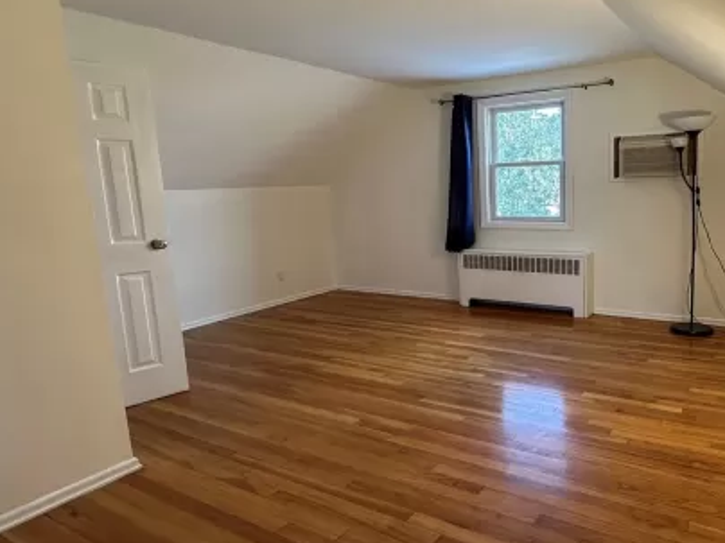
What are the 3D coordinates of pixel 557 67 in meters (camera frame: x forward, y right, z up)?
(3.94, 1.62, 1.69)

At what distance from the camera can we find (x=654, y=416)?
237cm

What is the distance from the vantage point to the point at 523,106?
14.6ft

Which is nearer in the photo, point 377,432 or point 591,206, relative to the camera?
point 377,432

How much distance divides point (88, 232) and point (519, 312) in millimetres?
3381

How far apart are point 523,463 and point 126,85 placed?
9.06 feet

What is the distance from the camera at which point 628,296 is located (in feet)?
13.2

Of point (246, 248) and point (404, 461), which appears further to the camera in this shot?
point (246, 248)

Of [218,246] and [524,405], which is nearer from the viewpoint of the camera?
[524,405]

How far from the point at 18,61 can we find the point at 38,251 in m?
0.69

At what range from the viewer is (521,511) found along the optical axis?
1.85 metres

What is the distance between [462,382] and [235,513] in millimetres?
1451

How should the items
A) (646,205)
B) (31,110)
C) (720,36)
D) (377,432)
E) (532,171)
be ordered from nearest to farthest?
(720,36)
(31,110)
(377,432)
(646,205)
(532,171)

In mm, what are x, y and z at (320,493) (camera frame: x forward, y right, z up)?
(2164, -135, -873)

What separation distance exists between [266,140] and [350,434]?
2892 mm

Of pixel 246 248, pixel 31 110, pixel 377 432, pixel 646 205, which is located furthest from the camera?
pixel 246 248

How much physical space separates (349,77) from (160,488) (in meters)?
3.32

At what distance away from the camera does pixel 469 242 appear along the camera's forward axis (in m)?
4.88

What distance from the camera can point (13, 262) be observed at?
2.14 meters

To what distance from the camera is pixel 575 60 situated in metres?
3.65

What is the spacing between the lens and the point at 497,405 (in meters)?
2.70

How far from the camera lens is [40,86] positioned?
2134 millimetres

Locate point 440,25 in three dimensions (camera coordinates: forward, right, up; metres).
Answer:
(2.89, 0.47, 1.43)
